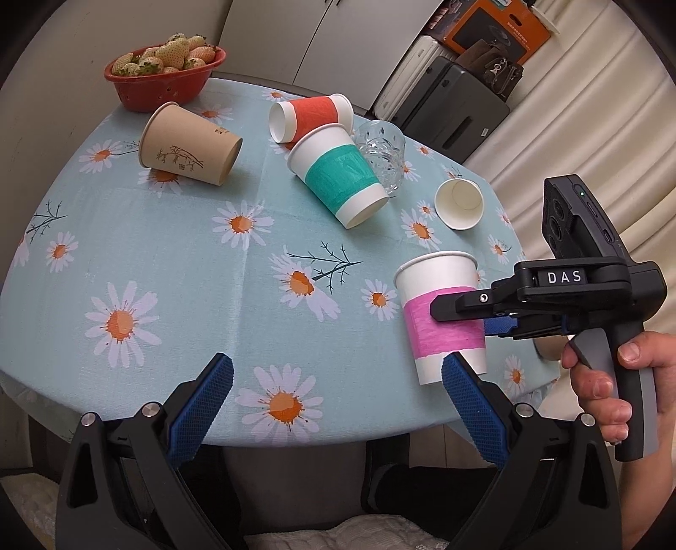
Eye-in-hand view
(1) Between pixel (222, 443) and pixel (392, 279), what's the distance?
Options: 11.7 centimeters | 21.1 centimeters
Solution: 21.1 centimeters
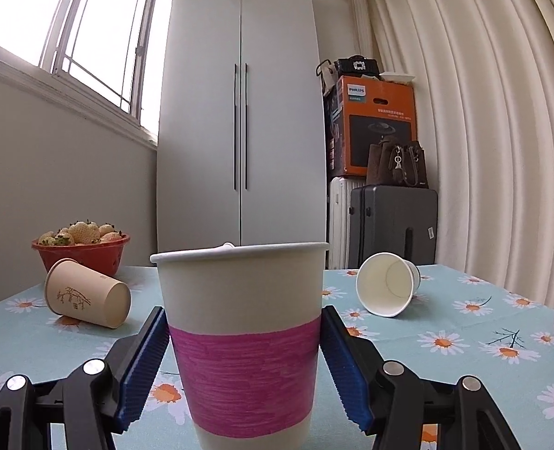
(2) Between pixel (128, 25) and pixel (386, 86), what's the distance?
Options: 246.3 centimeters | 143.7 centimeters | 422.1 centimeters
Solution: 143.7 centimeters
